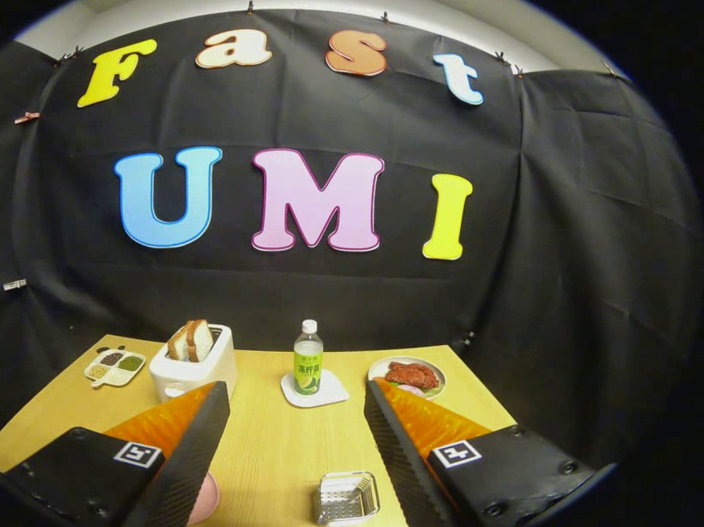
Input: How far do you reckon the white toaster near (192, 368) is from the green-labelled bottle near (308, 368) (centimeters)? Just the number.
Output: 23.2
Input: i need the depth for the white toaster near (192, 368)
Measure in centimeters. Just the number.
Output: 40.0
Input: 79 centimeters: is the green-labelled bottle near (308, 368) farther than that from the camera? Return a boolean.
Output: False
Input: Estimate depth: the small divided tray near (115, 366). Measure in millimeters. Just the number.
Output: 506
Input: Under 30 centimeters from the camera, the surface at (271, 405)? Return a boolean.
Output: False
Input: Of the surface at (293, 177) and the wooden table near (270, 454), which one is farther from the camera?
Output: surface at (293, 177)
